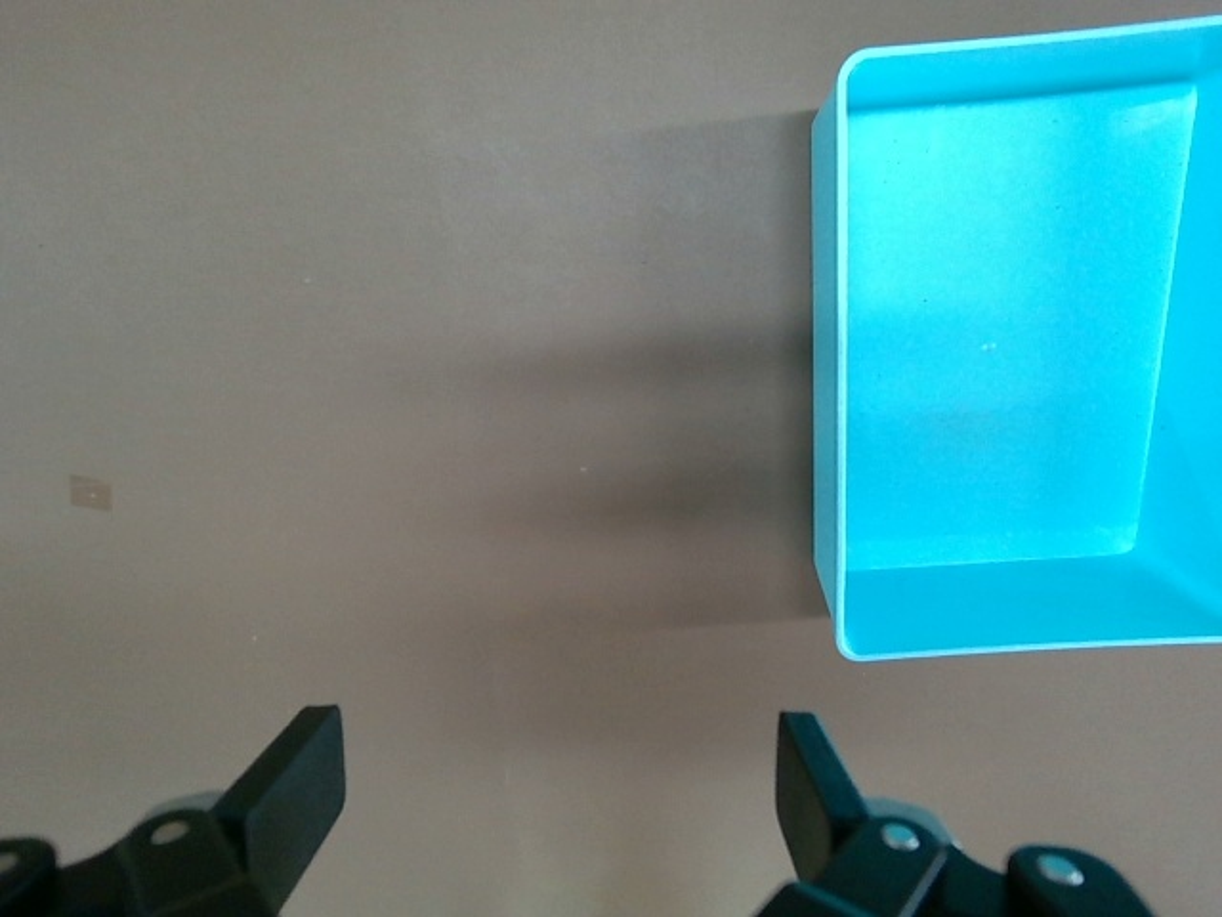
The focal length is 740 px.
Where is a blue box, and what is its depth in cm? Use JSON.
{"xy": [1020, 190], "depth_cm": 44.8}
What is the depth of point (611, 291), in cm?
47.2
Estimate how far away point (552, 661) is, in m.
0.546
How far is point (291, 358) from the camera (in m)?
0.491
